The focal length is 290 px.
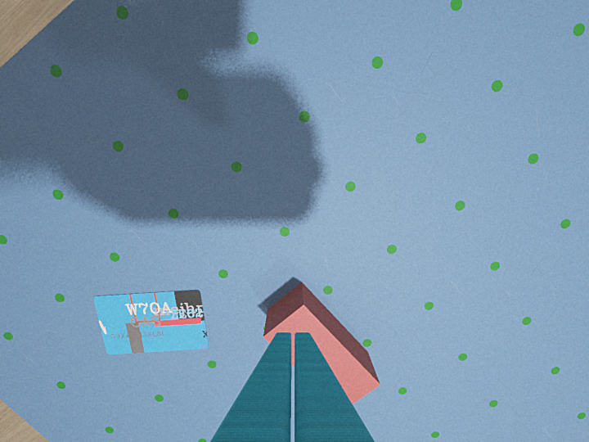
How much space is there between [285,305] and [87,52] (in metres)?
0.219

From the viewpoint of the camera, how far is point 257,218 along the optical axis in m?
0.220

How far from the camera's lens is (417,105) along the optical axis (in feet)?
0.664

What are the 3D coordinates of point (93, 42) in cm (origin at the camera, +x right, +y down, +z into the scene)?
(-13.2, -11.7, 19.2)

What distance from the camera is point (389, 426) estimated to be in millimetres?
267

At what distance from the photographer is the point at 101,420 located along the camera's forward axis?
263 mm

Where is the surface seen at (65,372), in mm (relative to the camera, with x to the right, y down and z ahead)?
(-197, 130, 251)

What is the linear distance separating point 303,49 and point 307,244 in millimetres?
136

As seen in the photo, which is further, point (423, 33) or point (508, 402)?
point (508, 402)

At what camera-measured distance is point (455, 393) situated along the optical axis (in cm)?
25.9

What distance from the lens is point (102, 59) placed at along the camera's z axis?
0.194m

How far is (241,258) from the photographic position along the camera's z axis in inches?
8.96

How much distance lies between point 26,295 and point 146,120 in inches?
6.84

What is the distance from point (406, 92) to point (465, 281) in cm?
15.4

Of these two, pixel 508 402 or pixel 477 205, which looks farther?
pixel 508 402

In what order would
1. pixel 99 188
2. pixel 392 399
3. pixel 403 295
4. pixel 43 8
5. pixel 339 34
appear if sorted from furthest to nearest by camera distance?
1. pixel 43 8
2. pixel 392 399
3. pixel 403 295
4. pixel 99 188
5. pixel 339 34

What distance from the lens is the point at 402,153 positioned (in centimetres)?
21.0
